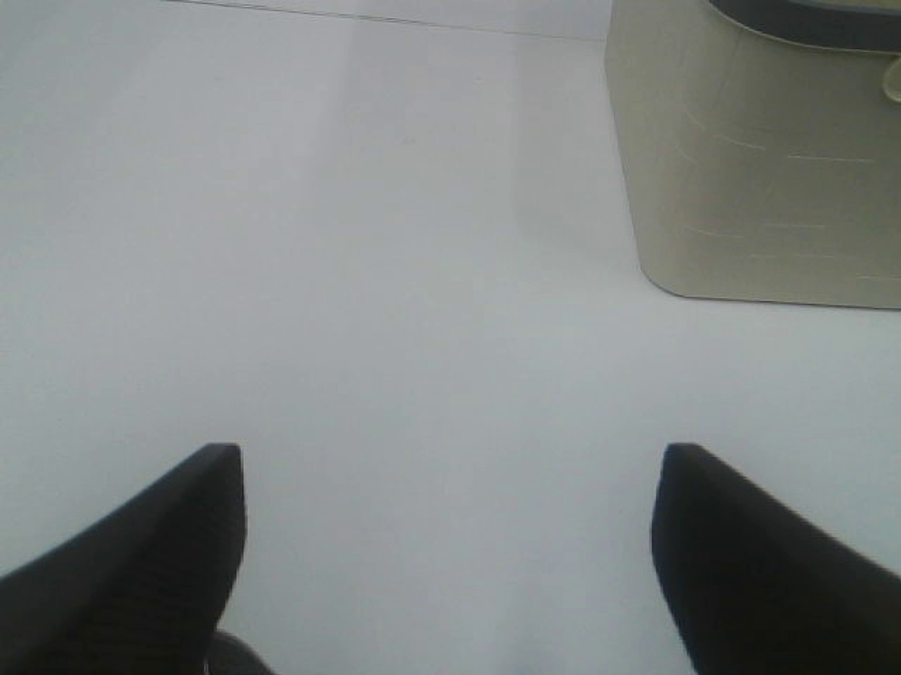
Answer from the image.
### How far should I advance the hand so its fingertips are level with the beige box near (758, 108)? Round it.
26 centimetres.

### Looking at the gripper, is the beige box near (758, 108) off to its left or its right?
Right.

